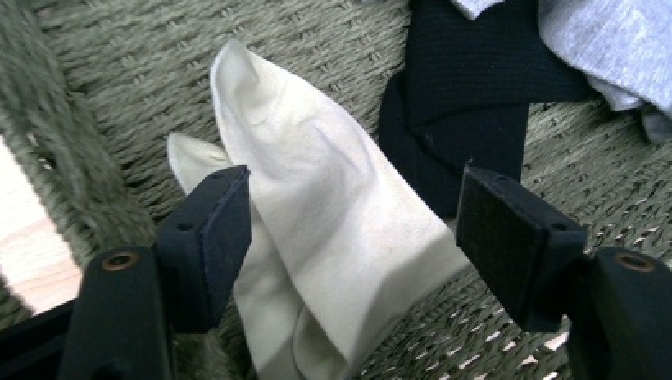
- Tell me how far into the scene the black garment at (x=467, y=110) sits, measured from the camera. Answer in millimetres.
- 175 mm
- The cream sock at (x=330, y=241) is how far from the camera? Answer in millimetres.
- 163 mm
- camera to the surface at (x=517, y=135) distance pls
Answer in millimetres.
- 180 mm
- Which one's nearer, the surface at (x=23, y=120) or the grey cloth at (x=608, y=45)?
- the surface at (x=23, y=120)
